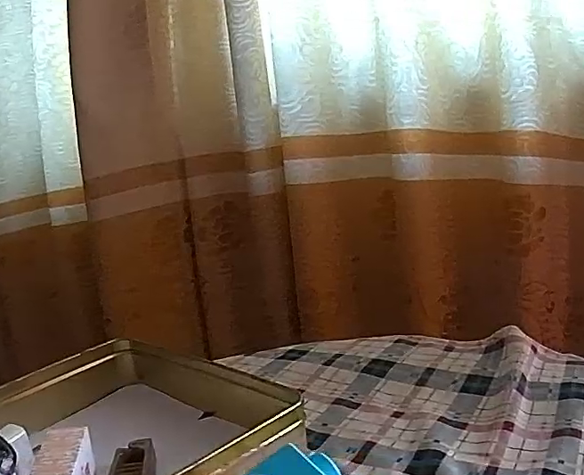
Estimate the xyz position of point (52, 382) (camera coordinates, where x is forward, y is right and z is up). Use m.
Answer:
(0.368, -0.178, -0.099)

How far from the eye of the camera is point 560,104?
2.040ft

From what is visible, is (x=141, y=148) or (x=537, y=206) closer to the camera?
(x=537, y=206)

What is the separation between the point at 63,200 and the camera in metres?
0.941

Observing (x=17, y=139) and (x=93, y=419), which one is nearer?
(x=93, y=419)

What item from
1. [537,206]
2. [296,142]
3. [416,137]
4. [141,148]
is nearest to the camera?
[537,206]

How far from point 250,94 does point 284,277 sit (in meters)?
0.267

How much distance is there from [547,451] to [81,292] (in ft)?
2.836

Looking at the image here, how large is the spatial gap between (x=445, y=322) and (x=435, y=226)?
0.129 m

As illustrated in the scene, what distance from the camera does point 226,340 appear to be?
0.862m

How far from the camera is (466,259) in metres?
0.685

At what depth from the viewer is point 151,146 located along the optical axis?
31.76 inches

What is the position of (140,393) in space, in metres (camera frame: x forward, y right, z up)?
(0.400, -0.119, -0.116)

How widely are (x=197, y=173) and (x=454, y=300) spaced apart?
0.422 metres

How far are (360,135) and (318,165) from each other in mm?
71

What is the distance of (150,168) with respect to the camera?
2.650 ft

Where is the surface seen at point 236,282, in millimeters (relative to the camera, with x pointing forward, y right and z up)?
(840, -85, -69)

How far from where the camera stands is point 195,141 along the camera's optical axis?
0.828m

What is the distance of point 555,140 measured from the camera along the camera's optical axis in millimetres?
615

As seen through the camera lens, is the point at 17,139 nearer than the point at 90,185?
No

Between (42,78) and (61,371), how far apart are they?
2.422 ft

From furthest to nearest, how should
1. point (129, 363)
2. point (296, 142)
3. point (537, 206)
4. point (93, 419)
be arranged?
point (296, 142) > point (537, 206) > point (129, 363) > point (93, 419)

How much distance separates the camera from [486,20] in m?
0.633
